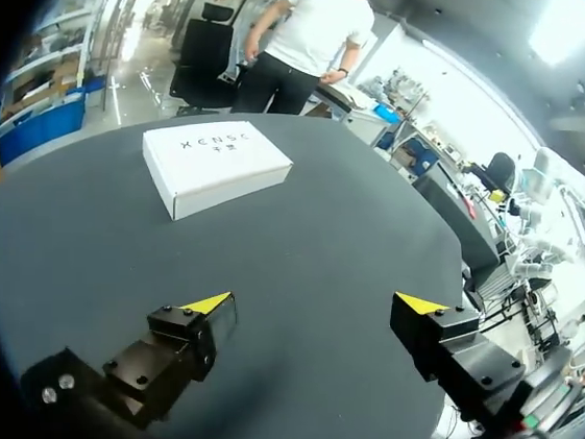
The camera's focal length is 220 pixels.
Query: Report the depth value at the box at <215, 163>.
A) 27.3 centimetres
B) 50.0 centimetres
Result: A
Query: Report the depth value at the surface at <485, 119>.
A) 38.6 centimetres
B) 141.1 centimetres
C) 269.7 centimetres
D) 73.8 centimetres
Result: C
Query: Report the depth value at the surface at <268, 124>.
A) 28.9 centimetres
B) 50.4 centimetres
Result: B
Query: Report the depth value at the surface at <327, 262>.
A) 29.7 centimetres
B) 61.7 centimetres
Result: A
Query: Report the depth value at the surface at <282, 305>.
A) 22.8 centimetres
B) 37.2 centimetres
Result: A
